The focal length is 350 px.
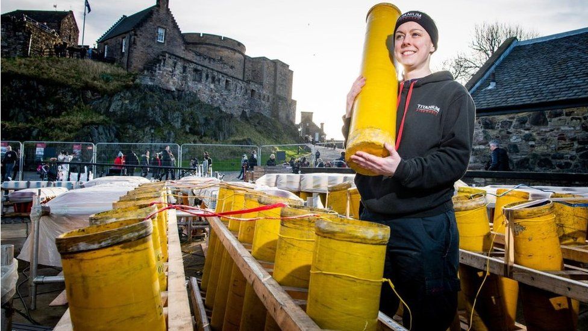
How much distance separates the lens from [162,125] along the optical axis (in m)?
36.0

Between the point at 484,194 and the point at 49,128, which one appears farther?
the point at 49,128

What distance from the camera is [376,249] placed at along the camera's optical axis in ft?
5.25

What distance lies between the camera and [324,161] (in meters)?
23.5

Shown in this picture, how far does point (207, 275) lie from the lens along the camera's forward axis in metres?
4.41

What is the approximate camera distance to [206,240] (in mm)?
7766

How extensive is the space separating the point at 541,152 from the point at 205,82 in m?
39.7

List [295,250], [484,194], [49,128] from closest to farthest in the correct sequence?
1. [295,250]
2. [484,194]
3. [49,128]

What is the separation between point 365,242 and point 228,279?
6.83ft

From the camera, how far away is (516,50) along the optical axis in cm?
1602

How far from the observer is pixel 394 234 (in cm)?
190

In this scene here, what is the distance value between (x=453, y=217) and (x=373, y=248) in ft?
2.12

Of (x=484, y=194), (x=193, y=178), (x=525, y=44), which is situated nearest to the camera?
(x=484, y=194)

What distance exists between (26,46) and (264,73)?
31.1 meters

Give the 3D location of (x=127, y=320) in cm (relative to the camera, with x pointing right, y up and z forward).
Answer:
(-69, -64, 145)

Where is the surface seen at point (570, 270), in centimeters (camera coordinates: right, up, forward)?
(227, -86, 287)

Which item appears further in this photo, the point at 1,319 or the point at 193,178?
the point at 193,178

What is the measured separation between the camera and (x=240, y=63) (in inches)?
2146

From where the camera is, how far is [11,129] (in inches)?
1079

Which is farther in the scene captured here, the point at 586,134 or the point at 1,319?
the point at 586,134

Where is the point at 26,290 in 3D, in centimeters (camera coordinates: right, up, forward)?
(-385, -180, 503)

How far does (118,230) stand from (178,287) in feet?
3.10

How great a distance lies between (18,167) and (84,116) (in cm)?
1807
